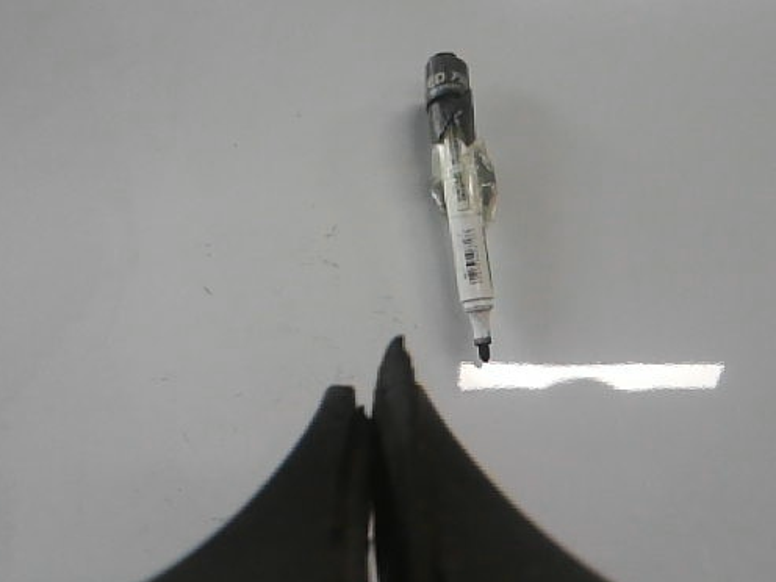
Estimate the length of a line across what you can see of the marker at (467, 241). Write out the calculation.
Real size ≈ 12.8 cm
Endpoints: (453, 54), (475, 346)
Size in the image = √((475 − 453)² + (346 − 54)²) = 293 px
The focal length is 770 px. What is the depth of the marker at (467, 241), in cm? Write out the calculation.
Distance from the camera = focal length × real size ÷ size in the image = 770 × 12.8 ÷ 293 = 33.6 cm
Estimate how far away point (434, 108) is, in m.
0.337
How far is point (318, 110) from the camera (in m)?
0.368
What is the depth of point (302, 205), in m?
0.358
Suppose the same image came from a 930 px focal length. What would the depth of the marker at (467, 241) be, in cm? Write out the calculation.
Distance from the camera = focal length × real size ÷ size in the image = 930 × 12.8 ÷ 293 = 40.6 cm
